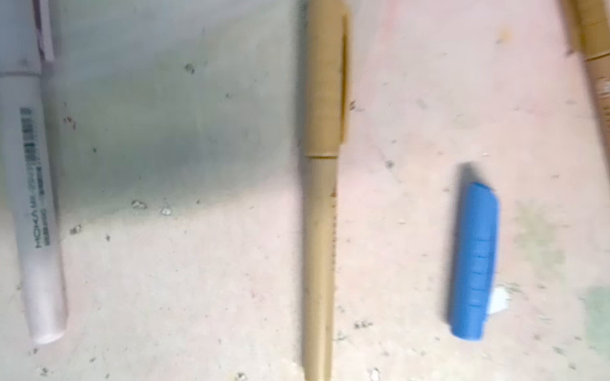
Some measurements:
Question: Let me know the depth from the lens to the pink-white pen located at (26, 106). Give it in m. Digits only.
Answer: 0.149

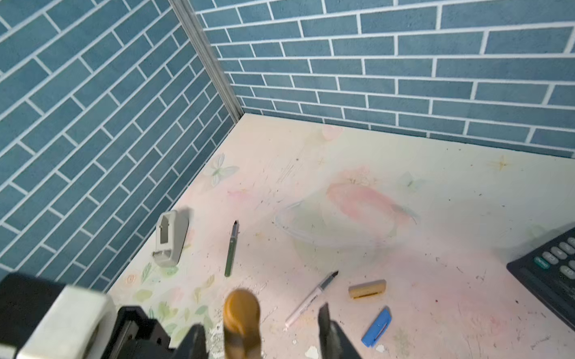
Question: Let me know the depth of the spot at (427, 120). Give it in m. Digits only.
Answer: 0.598

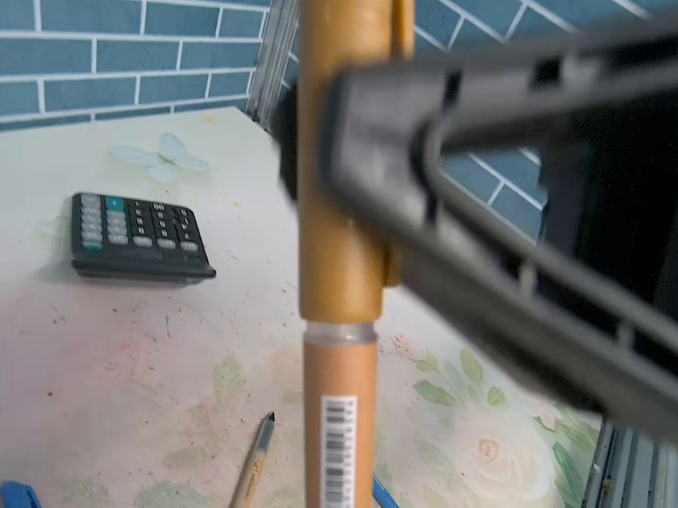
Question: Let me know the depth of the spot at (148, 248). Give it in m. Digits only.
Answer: 0.443

